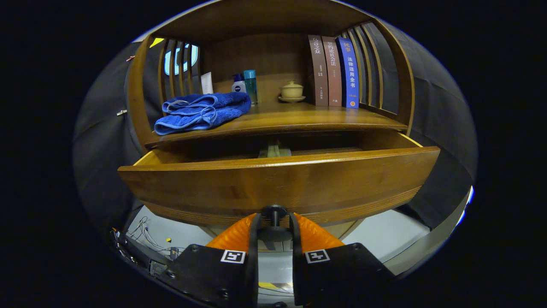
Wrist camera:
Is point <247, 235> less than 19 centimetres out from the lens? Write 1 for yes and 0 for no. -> 1
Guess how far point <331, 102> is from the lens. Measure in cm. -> 32.8 centimetres
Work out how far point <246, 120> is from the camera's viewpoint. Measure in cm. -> 22.9 centimetres
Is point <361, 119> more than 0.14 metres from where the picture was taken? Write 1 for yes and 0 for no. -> 1
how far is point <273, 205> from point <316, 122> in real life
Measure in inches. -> 5.5 inches
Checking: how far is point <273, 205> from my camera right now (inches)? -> 5.5 inches
